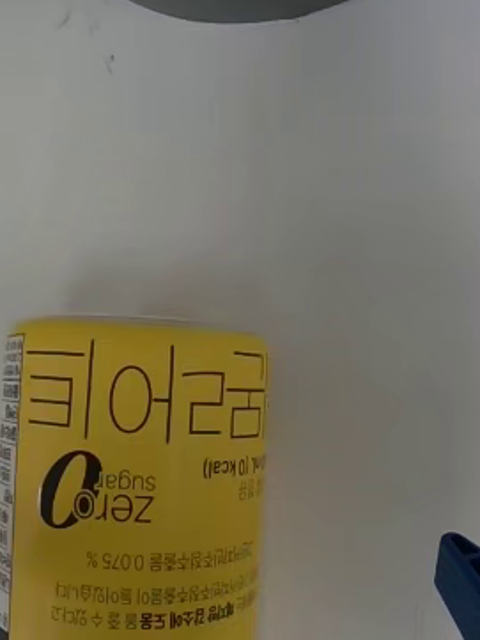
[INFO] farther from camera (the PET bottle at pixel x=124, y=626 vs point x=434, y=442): point x=434, y=442
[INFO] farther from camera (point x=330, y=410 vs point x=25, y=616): point x=330, y=410
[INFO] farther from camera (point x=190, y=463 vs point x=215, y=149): point x=215, y=149
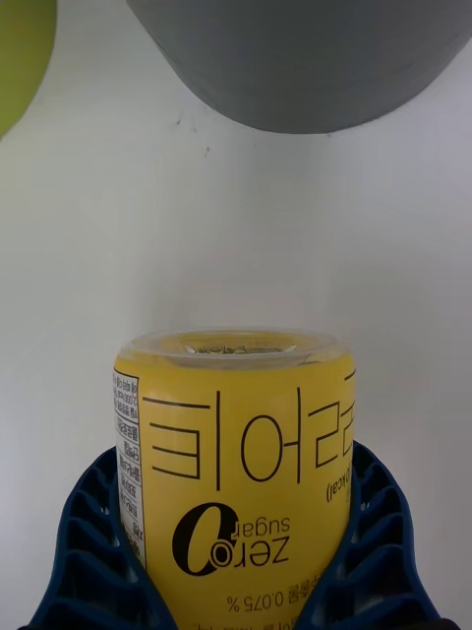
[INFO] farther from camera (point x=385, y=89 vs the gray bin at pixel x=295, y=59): point x=385, y=89
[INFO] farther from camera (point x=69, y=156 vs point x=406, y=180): point x=69, y=156
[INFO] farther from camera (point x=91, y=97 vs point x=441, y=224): point x=91, y=97
